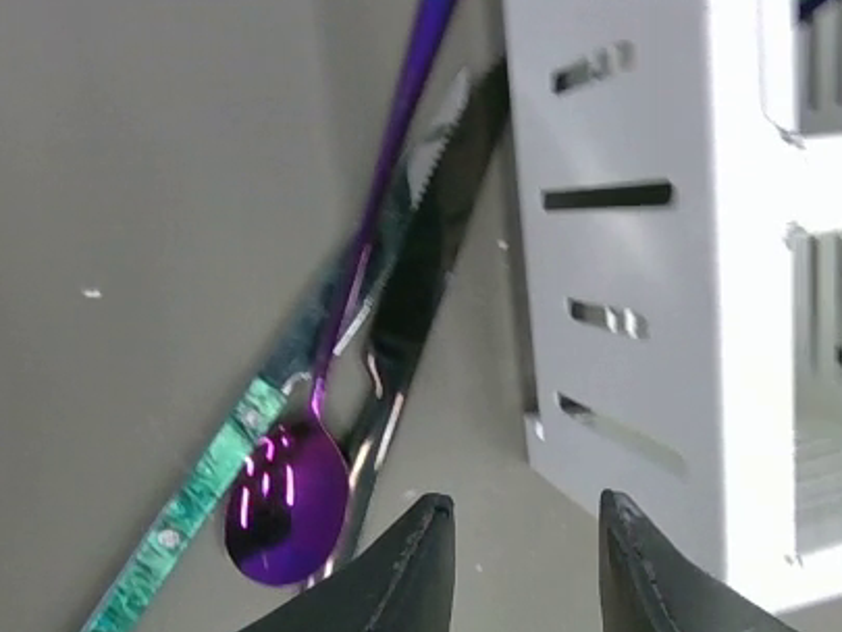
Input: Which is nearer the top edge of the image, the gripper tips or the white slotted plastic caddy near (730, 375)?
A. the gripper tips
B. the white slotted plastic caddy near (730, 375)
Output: B. the white slotted plastic caddy near (730, 375)
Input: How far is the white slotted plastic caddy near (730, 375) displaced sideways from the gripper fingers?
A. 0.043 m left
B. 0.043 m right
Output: B. 0.043 m right
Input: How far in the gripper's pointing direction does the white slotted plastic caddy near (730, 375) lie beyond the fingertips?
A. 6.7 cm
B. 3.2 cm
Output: B. 3.2 cm
